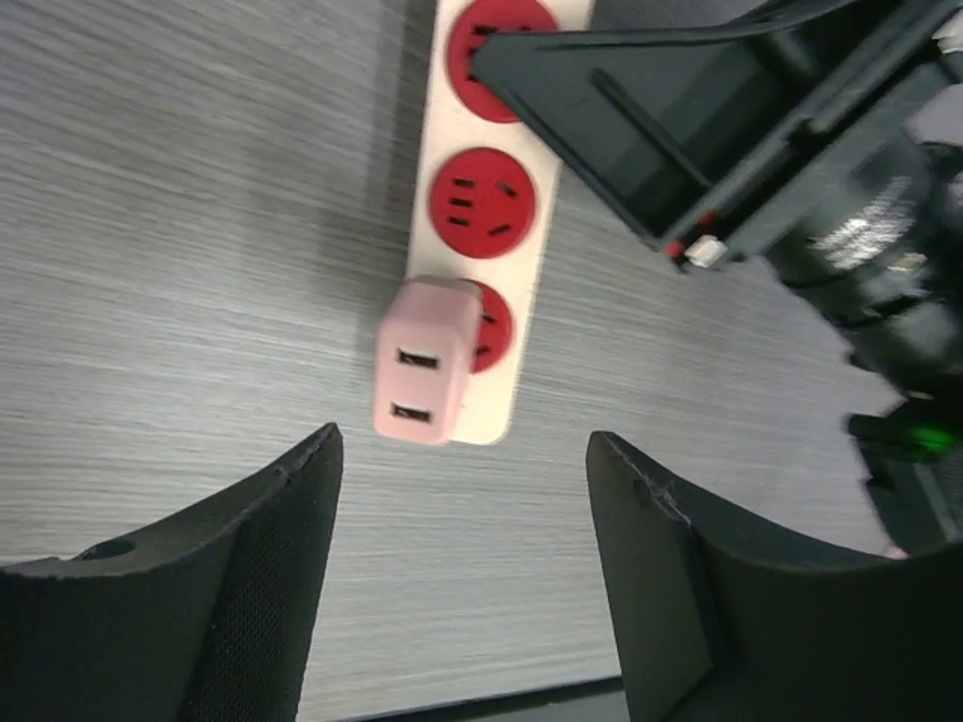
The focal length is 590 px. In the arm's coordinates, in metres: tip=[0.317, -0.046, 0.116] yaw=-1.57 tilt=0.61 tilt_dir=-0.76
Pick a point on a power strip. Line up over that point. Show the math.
Power strip: pixel (486, 172)
Spot straight below the gripper: (428, 390)
Error right in the picture: about 0.033 m
Error up in the picture: about 0.055 m
Picture right, in the arm's axes = (cos(yaw), sin(yaw)) = (cos(-1.57), sin(-1.57)) = (0.001, -1.000)
Picture up, in the arm's axes = (-sin(yaw), cos(yaw)) = (1.000, 0.001)
Move = error right * picture right + error up * picture up = 0.033 * (0.001, -1.000) + 0.055 * (1.000, 0.001) = (0.055, -0.033) m
Goal = tip + move = (0.317, -0.046) + (0.055, -0.033) = (0.372, -0.079) m
Length of the move = sqrt(0.055^2 + (-0.033)^2) = 0.064 m
Lined up already (within 0.02 m)? 0.064 >= 0.02, so no
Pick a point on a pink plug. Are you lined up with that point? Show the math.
Pink plug: pixel (429, 327)
Spot straight below the gripper: (428, 390)
Error right in the picture: about 0.002 m
Error up in the picture: about 0.018 m
Picture right, in the arm's axes = (cos(yaw), sin(yaw)) = (cos(-1.57), sin(-1.57)) = (0.001, -1.000)
Picture up, in the arm's axes = (-sin(yaw), cos(yaw)) = (1.000, 0.001)
Move = error right * picture right + error up * picture up = 0.002 * (0.001, -1.000) + 0.018 * (1.000, 0.001) = (0.018, -0.002) m
Goal = tip + move = (0.317, -0.046) + (0.018, -0.002) = (0.335, -0.048) m
Length of the move = sqrt(0.018^2 + (-0.002)^2) = 0.018 m
Lined up (within 0.02 m)? 0.018 < 0.02, so yes
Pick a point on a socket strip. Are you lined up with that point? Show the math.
Socket strip: pixel (453, 131)
Spot straight below the gripper: (428, 390)
Error right in the picture: about 0.026 m
Error up in the picture: about 0.067 m
Picture right, in the arm's axes = (cos(yaw), sin(yaw)) = (cos(-1.57), sin(-1.57)) = (0.001, -1.000)
Picture up, in the arm's axes = (-sin(yaw), cos(yaw)) = (1.000, 0.001)
Move = error right * picture right + error up * picture up = 0.026 * (0.001, -1.000) + 0.067 * (1.000, 0.001) = (0.067, -0.026) m
Goal = tip + move = (0.317, -0.046) + (0.067, -0.026) = (0.384, -0.072) m
Length of the move = sqrt(0.067^2 + (-0.026)^2) = 0.072 m
Lined up (within 0.02 m)? 0.072 >= 0.02, so no
